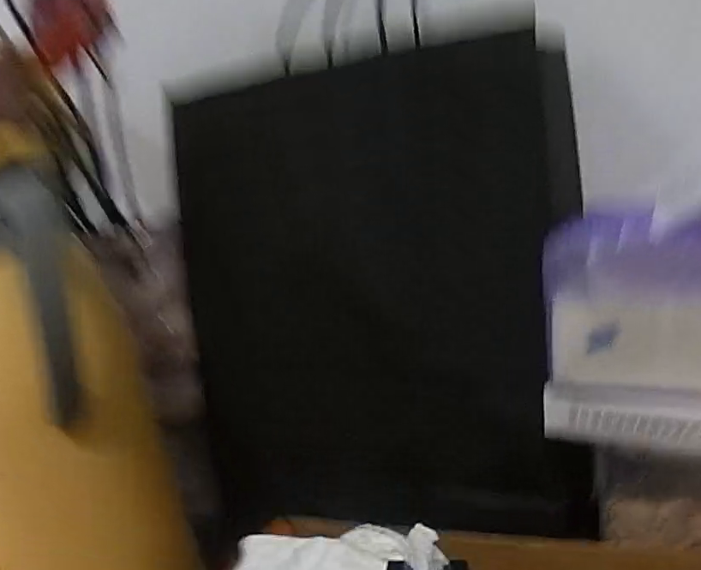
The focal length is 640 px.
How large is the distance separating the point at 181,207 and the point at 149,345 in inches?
3.82

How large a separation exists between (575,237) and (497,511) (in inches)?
6.53

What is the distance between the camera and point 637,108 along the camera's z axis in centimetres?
36.0

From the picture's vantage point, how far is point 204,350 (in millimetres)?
423

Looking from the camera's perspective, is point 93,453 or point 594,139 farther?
point 594,139

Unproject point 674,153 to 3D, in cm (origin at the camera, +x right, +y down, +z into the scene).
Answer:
(19.4, -9.0, 35.4)

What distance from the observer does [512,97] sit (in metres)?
0.289

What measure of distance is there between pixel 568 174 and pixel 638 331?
4.12 inches

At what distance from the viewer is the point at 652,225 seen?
0.870 feet

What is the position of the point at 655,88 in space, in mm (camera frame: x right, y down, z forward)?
(180, -130, 351)

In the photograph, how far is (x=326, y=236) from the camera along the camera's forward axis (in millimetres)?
362

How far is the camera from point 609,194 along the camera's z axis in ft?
1.247

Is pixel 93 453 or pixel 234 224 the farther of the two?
pixel 234 224

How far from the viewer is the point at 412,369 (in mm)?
350

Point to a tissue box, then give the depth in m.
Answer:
(663, 321), 0.237 m

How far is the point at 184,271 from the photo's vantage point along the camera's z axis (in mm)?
423

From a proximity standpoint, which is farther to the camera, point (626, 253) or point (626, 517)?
point (626, 517)

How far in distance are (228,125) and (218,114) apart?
1.1 centimetres

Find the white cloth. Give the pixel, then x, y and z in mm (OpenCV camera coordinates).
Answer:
(311, 569), at (-11, 73, 153)
